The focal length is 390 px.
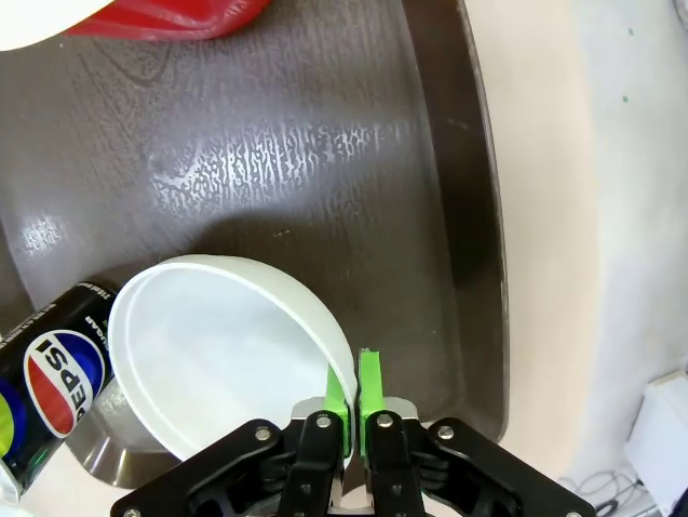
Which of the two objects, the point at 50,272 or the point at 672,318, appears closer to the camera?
the point at 50,272

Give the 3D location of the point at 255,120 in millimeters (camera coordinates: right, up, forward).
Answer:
(-38, 59, 158)

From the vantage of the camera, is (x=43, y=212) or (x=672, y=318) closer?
(x=43, y=212)

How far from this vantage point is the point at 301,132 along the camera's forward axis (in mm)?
160

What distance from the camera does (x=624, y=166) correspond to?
1013mm

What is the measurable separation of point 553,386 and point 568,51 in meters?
0.192

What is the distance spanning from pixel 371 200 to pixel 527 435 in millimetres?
192

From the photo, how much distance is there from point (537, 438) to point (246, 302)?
8.53 inches

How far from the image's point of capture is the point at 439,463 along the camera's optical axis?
0.090 meters

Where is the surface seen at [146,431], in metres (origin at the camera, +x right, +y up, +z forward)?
(-0.133, -0.115, 0.223)

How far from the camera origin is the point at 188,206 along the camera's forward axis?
0.170 metres

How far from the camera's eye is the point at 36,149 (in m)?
0.158

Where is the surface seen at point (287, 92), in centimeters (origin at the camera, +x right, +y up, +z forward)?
(-2.4, 7.0, 15.4)

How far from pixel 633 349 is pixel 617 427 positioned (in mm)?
485

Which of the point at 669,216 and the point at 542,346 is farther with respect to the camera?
the point at 669,216

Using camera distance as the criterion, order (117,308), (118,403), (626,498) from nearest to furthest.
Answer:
1. (117,308)
2. (118,403)
3. (626,498)

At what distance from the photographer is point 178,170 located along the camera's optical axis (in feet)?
0.540

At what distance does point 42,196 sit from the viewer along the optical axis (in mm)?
167

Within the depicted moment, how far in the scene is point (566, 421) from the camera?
225 mm

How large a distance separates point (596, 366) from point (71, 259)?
1.657 meters

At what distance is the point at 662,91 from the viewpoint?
914 millimetres

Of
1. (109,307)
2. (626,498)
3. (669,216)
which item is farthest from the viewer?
(626,498)

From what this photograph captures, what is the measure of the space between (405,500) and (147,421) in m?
0.136
